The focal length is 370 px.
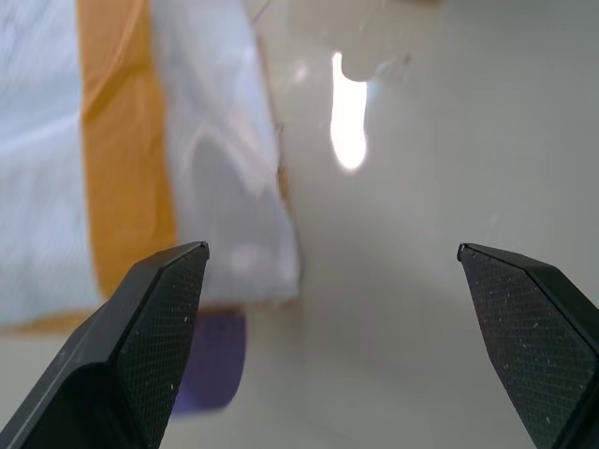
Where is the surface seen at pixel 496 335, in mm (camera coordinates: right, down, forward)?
(46, 26, 86)

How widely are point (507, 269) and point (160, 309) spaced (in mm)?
74

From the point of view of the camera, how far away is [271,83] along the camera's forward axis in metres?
0.319

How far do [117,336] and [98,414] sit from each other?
0.013 m

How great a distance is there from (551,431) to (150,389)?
0.073 m

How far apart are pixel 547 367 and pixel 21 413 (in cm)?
8.7

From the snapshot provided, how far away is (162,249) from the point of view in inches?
3.97

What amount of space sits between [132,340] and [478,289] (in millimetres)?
81

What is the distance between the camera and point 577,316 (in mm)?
63

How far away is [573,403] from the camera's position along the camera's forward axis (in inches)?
2.41

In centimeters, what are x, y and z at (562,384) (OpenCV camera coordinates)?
(4.6, 2.8, 6.3)

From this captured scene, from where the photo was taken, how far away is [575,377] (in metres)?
0.061

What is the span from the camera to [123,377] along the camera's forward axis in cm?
5.8

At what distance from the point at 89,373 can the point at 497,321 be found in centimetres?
8.4

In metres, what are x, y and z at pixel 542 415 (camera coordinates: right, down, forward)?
(0.046, 0.036, 0.069)

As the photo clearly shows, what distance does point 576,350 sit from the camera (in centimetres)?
6.1

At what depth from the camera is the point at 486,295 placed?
9.1 cm

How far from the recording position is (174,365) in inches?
3.00
